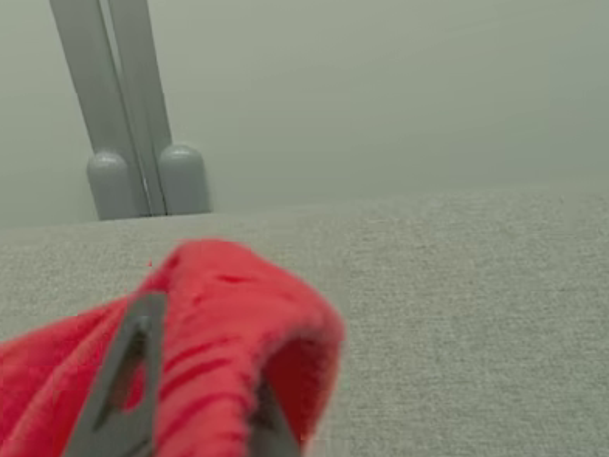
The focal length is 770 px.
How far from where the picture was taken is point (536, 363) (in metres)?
0.305

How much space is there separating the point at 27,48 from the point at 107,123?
9.5cm

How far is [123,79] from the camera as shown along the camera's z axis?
638 millimetres

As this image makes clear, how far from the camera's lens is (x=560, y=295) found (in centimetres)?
33.5

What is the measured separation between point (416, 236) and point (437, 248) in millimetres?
14

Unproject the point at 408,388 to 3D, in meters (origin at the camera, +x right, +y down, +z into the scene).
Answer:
(0.037, 0.059, 0.294)

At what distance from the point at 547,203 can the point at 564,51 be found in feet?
0.950

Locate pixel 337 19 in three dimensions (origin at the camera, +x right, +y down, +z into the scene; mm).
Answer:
(23, -162, 613)

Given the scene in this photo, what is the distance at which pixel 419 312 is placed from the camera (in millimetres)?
329

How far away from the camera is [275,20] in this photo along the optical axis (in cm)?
61.2

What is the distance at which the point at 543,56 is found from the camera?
642 mm

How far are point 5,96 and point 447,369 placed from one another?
1.597 feet

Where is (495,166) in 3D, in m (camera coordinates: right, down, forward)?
(0.160, -0.053, 0.705)

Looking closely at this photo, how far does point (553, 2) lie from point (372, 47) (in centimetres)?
13.2

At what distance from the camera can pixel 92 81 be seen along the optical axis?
24.97 inches

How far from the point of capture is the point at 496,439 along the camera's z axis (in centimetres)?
27.6

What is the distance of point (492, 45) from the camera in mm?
634
